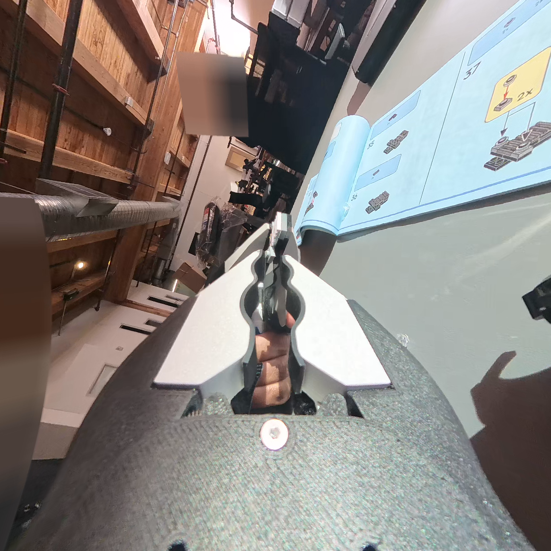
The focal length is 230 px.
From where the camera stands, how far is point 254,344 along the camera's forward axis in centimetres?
7.6

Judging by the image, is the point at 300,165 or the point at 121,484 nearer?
the point at 121,484

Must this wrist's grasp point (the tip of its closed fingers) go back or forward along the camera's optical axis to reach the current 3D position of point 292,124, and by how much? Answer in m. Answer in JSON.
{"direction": "forward", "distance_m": 1.014}

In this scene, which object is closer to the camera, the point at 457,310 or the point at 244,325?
the point at 244,325

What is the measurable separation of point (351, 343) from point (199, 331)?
0.169ft

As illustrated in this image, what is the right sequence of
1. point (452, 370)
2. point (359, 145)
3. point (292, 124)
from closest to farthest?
1. point (452, 370)
2. point (359, 145)
3. point (292, 124)

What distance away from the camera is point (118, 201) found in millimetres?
3346

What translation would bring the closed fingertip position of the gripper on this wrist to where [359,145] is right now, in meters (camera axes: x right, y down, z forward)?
(0.092, -0.125, 0.095)

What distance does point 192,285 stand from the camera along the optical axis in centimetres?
259.0

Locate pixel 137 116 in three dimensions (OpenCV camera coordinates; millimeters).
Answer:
(-2548, -2924, 4263)

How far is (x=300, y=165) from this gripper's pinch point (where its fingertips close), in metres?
1.309

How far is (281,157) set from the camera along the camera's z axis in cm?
129.9

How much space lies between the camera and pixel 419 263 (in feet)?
0.462

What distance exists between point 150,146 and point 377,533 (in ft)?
20.650

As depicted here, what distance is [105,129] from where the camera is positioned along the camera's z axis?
374.1 cm

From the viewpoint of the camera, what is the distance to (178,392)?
0.062m

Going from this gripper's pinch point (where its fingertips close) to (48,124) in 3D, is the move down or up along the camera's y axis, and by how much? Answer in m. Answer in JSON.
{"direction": "up", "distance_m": 1.550}

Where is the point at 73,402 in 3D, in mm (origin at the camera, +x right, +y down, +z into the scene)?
(-2865, 1806, 3281)

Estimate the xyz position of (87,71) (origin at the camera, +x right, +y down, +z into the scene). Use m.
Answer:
(-2.348, -2.556, 2.890)

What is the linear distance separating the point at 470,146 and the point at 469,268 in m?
0.075

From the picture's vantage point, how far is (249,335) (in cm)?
7.9

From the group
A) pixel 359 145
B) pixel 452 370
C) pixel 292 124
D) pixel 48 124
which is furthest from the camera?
pixel 48 124

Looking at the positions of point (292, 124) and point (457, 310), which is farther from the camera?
point (292, 124)

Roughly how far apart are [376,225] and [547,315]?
0.463 ft

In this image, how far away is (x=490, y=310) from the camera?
0.325 ft

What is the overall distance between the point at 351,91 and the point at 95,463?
19.27 inches
